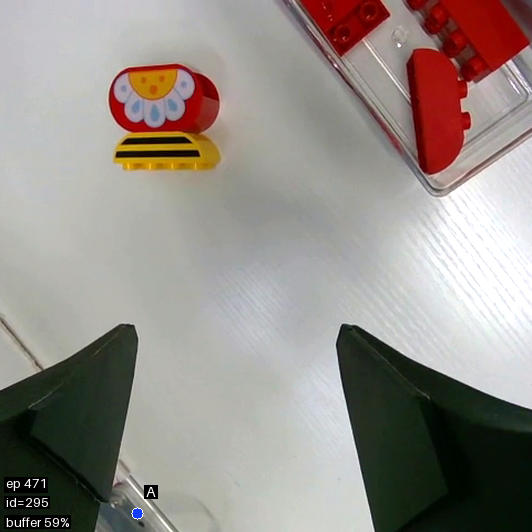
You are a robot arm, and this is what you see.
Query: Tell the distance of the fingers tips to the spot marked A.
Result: 12.5 inches
